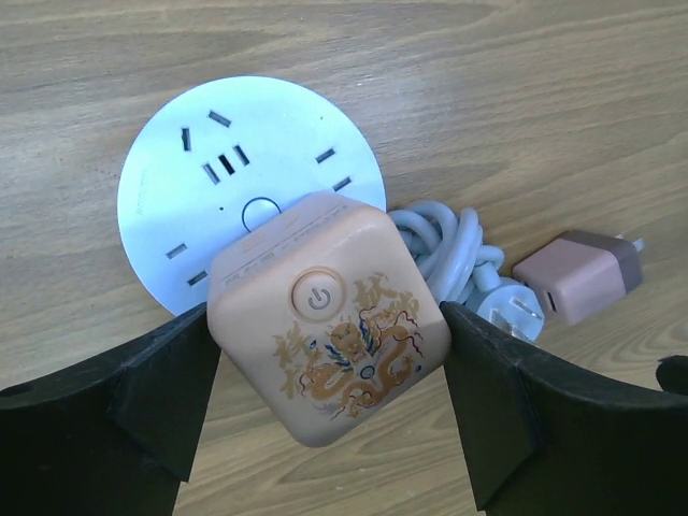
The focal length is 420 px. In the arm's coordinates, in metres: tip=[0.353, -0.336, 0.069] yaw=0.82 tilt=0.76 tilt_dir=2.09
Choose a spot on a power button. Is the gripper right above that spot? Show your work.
Power button: pixel (318, 289)
Spot straight below the gripper: (330, 309)
Offset right in the picture ≈ -0.011 m
Offset up in the picture ≈ 0.015 m
Picture right, in the arm's axes = (cos(yaw), sin(yaw)) = (cos(0.82), sin(0.82)) = (0.682, 0.731)
Picture up, in the arm's axes = (-sin(yaw), cos(yaw)) = (-0.731, 0.682)
Move = offset right × picture right + offset up × picture up = -0.011 × (0.682, 0.731) + 0.015 × (-0.731, 0.682) = (-0.018, 0.002) m
Target = tip + move = (0.353, -0.336) + (-0.018, 0.002) = (0.335, -0.334) m
Distance to move = √((-0.018)² + 0.002²) = 0.018 m
Lined up (within 0.02 m)? 0.018 < 0.02, so yes
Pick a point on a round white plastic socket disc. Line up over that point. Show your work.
Round white plastic socket disc: pixel (242, 145)
Spot straight below the gripper: (330, 309)
Offset right in the picture ≈ -0.028 m
Offset up in the picture ≈ 0.058 m
Picture right, in the arm's axes = (cos(yaw), sin(yaw)) = (cos(0.82), sin(0.82)) = (0.682, 0.731)
Picture up, in the arm's axes = (-sin(yaw), cos(yaw)) = (-0.731, 0.682)
Move = offset right × picture right + offset up × picture up = -0.028 × (0.682, 0.731) + 0.058 × (-0.731, 0.682) = (-0.061, 0.019) m
Target = tip + move = (0.353, -0.336) + (-0.061, 0.019) = (0.292, -0.317) m
Distance to move = √((-0.061)² + 0.019²) = 0.064 m
Already lined up (within 0.02 m)? 0.064 ≥ 0.02, so no
